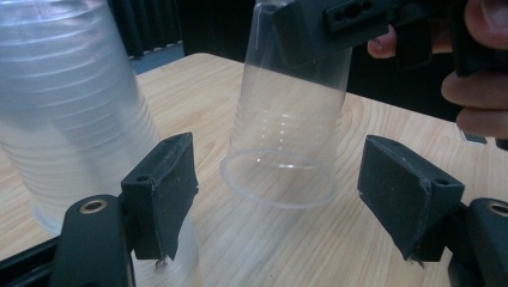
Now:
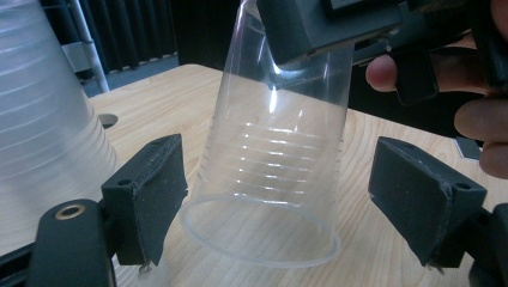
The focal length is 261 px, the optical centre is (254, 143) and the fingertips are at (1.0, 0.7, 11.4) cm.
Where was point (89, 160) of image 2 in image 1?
[141, 139]
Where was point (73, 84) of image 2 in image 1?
[130, 72]
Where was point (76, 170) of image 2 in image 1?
[131, 146]
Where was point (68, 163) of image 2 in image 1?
[125, 140]
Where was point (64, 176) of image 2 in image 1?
[122, 151]
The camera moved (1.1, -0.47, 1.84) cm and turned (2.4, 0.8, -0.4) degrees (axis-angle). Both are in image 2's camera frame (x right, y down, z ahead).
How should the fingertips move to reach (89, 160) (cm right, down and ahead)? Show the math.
Match in image 1: (141, 139)
Lens distortion: small
With the camera's turn undone = (141, 139) rotated by (-2.4, -0.8, 0.4) degrees = (137, 149)
Disparity in x = 137 - 89 = 48 px
Pixels from centre = 137 - 254 = -117 px
Depth = (focal length * move right - pixels from centre * move ahead) / disparity = (261 * 1.1 - (-117) * 1.84) / 48 = (287.1 - (-215.28)) / 48 = 502.38 / 48 = 10.5 cm
Right of the camera = (x - centre x) * depth / focal length = (89 - 254) * 10.5 / 261 = -6.6 cm
Down from the camera = (y - centre y) * depth / focal length = (160 - 143) * 10.5 / 261 = 0.7 cm
Offset = (right, down, depth) - fingertips = (-6.6, 0.7, 10.5) - (1.0, 0.7, 11.4) = (-7.6, 0.0, -0.9) cm
Is that point where the fingertips would close? no
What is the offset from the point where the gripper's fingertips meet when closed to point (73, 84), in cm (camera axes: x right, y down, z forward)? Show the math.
Match in image 1: (130, 72)
Lens distortion: small
With the camera's turn undone = (130, 72) rotated by (-2.4, -0.8, 0.4) degrees = (127, 82)
Disparity in x = 127 - 73 = 54 px
Pixels from centre = 127 - 254 = -127 px
Depth = (focal length * move right - pixels from centre * move ahead) / disparity = (261 * 1.1 - (-127) * 1.84) / 54 = (287.1 - (-233.68)) / 54 = 520.78 / 54 = 9.6 cm
Right of the camera = (x - centre x) * depth / focal length = (73 - 254) * 9.6 / 261 = -6.7 cm
Down from the camera = (y - centre y) * depth / focal length = (84 - 143) * 9.6 / 261 = -2.2 cm
Offset = (right, down, depth) - fingertips = (-6.7, -2.2, 9.6) - (1.0, 0.7, 11.4) = (-7.7, -2.9, -1.8) cm
Is that point where the fingertips would close? no
